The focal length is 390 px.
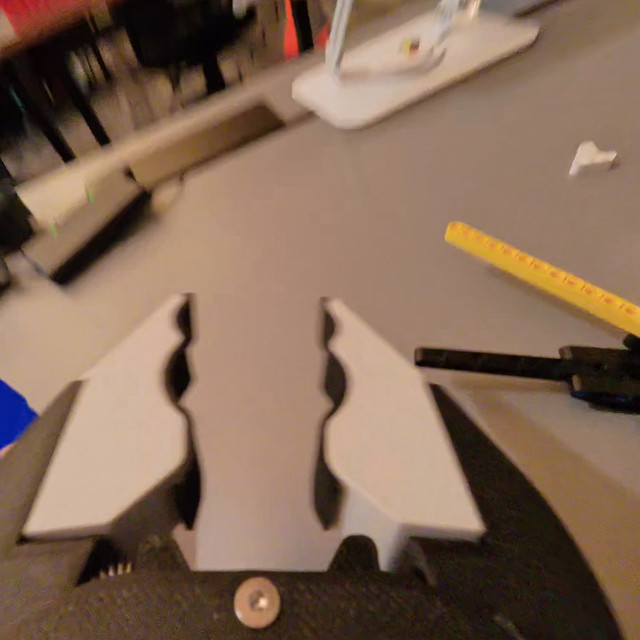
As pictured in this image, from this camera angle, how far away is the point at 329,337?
0.129 metres

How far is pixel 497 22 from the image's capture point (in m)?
0.482

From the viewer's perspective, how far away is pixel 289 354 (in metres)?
0.246

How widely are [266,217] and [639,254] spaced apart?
25.2cm

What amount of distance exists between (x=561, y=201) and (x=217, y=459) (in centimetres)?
27.8

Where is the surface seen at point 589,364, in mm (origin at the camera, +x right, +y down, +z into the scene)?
(116, 20, 191)

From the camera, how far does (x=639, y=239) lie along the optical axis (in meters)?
0.257

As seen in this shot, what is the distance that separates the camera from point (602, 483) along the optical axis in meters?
0.176

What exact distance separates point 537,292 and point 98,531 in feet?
0.823

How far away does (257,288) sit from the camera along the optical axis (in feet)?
0.950

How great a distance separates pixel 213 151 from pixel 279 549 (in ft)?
1.385

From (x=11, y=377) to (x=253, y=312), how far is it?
20.7 centimetres

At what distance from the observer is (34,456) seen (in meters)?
0.065

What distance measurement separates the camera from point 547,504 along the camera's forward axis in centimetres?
7.2

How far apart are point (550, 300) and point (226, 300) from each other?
0.206 metres

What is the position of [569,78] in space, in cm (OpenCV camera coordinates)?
(20.9, -20.9, 38.5)

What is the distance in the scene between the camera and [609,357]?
0.193m

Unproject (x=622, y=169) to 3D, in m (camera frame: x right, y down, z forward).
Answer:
(0.196, -0.100, 0.298)
